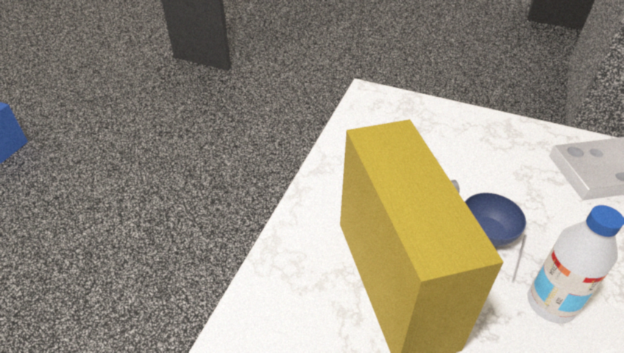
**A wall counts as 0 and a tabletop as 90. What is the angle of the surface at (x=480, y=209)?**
roughly 38°

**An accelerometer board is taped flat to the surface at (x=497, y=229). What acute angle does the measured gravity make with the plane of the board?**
roughly 90°

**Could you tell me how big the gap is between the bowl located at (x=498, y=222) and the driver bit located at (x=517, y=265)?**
roughly 1.4 cm

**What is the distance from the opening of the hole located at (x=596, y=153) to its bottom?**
roughly 0.8 cm

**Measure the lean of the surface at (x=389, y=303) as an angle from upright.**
roughly 0°

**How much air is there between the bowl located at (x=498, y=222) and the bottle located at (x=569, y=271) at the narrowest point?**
roughly 4.9 cm

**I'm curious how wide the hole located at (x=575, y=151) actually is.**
roughly 2.4 cm

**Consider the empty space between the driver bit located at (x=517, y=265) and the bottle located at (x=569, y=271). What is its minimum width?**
roughly 1.7 cm

